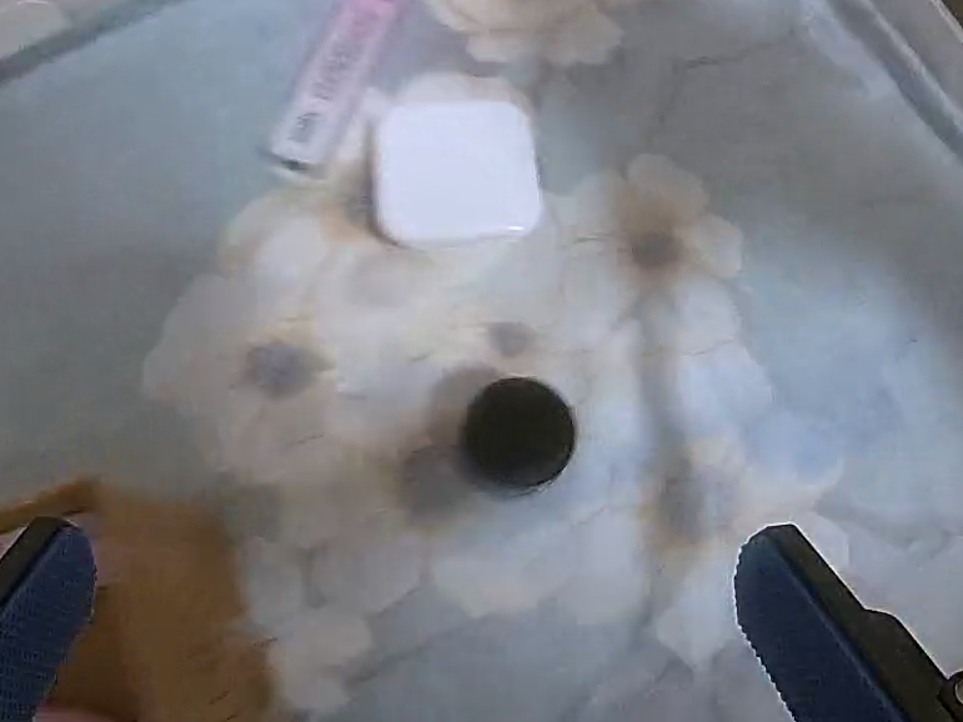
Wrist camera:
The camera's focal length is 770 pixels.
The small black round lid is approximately 1.4 inches in width.
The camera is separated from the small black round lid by 9.4 inches.
